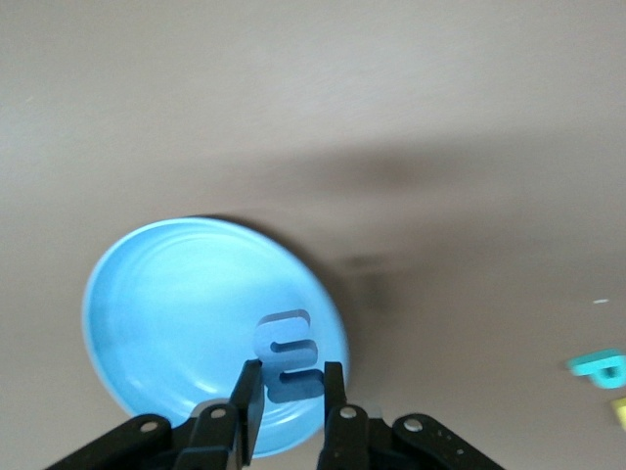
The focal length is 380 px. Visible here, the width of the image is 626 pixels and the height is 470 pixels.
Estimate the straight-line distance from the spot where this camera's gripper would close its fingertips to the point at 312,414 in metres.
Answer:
0.137

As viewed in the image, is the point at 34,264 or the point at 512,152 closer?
the point at 512,152

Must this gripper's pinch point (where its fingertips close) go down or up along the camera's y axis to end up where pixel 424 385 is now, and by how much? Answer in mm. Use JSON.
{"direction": "down", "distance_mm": 47}

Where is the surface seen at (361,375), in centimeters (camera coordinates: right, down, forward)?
(3.5, 10.4, 28.9)

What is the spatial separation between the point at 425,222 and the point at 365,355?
0.360 ft

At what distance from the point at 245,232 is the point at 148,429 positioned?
0.147 m

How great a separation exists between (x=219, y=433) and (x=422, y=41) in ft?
0.724

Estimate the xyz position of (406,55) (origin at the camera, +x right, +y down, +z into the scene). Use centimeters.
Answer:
(5.3, -10.8, 22.1)

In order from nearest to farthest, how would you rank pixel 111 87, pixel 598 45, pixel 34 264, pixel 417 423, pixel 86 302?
pixel 417 423 → pixel 598 45 → pixel 111 87 → pixel 86 302 → pixel 34 264

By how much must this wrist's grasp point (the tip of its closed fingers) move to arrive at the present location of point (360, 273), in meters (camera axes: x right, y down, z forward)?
(0.041, -0.038, 0.100)

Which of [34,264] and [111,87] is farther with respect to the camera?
[34,264]

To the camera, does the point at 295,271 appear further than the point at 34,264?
No

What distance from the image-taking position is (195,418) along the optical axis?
0.123 meters

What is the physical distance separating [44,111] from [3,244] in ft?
0.386

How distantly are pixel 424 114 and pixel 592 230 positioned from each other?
12.9 centimetres

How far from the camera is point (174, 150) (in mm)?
258

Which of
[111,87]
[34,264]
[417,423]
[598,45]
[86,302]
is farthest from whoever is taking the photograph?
[34,264]

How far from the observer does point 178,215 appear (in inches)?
10.72

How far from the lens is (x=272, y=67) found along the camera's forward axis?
0.765ft

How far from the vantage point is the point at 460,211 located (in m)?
0.243

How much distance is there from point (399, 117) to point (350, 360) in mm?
177

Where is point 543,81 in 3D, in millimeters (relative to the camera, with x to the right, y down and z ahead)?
(130, -90, 215)

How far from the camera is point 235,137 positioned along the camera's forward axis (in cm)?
24.9

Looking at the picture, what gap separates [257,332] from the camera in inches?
6.17

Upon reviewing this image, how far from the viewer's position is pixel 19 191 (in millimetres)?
285

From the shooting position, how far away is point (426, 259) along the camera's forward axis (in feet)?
0.838

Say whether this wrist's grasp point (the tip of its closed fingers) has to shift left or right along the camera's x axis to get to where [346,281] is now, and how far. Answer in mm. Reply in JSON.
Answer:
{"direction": "right", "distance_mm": 32}
